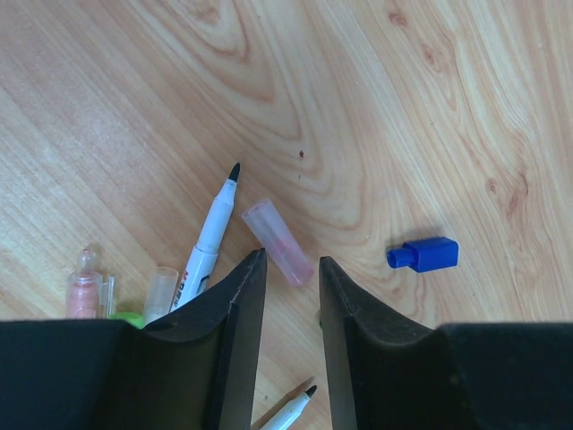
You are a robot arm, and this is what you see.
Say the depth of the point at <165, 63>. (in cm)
12.3 centimetres
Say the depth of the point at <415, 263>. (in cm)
16.4 centimetres
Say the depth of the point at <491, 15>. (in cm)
15.8 centimetres
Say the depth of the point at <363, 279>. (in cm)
17.0 centimetres
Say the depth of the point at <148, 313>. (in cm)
13.7 centimetres
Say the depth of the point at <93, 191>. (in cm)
12.6 centimetres
